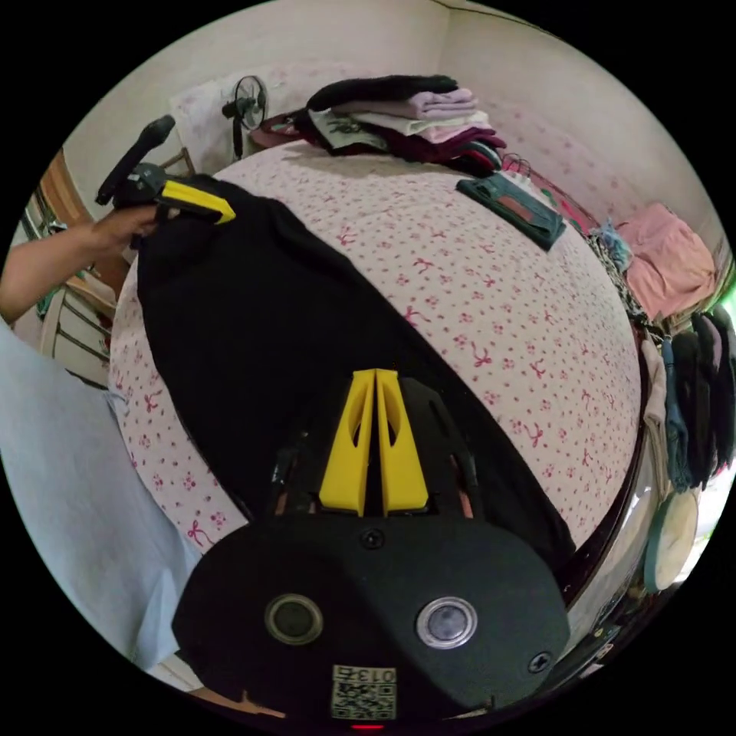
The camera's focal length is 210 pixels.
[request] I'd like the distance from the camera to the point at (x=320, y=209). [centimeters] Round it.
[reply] 29 cm
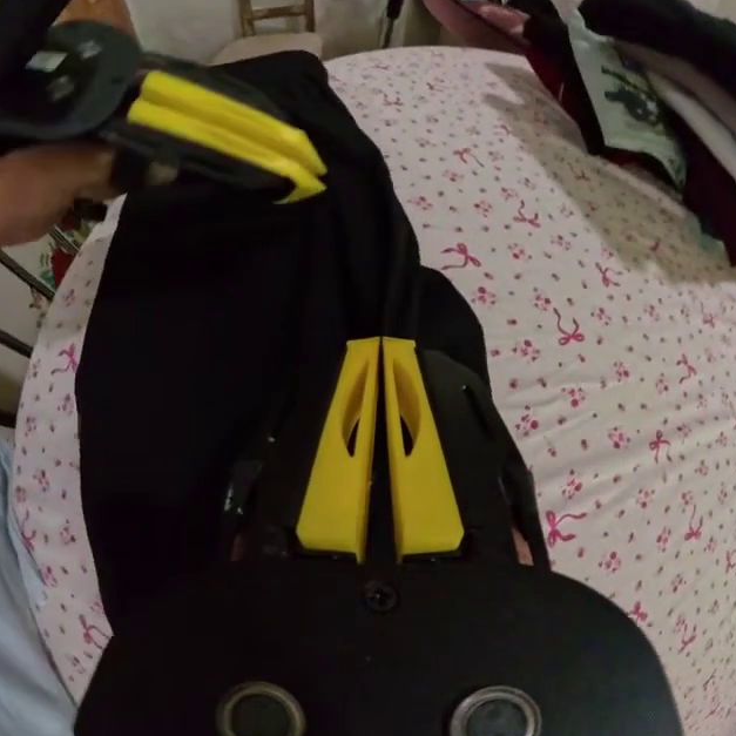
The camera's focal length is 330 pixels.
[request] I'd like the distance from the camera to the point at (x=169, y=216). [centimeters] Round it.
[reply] 22 cm
